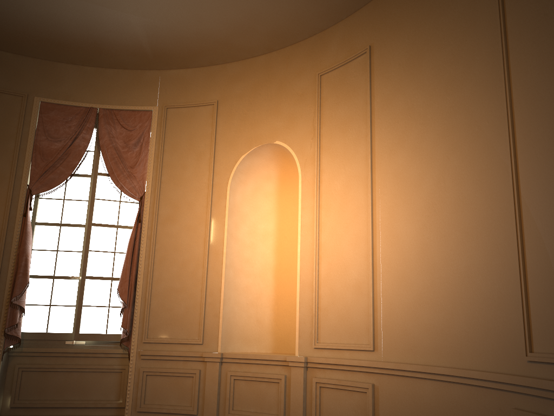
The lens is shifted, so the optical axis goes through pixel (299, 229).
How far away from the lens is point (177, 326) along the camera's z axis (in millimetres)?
5221

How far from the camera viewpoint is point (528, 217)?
2.68 m

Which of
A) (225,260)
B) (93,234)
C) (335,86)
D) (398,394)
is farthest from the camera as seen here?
(93,234)

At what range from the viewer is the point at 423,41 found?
3949 mm

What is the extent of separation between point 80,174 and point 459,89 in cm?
449

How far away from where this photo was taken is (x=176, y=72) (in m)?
5.93

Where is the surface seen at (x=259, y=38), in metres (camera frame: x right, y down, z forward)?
(-0.43, -2.11, 5.29)

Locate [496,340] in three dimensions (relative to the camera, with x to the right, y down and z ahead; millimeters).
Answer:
(1189, 665, 2884)

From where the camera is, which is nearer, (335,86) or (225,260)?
(335,86)

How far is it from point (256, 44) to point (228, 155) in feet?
4.21

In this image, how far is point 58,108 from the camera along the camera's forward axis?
225 inches

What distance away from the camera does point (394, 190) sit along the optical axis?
13.3 feet

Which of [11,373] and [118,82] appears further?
[118,82]

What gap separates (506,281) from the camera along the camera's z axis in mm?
2838

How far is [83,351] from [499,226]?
4.59 meters

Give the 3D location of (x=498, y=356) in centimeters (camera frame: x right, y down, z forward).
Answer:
(119, 75, 286)

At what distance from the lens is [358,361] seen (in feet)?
13.2

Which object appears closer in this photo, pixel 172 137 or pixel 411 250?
pixel 411 250

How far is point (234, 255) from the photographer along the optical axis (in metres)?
5.35

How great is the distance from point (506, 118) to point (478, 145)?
325mm

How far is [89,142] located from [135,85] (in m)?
0.91

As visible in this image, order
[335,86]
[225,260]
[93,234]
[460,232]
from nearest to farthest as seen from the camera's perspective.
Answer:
[460,232] → [335,86] → [225,260] → [93,234]

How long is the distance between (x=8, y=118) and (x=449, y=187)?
16.3 ft
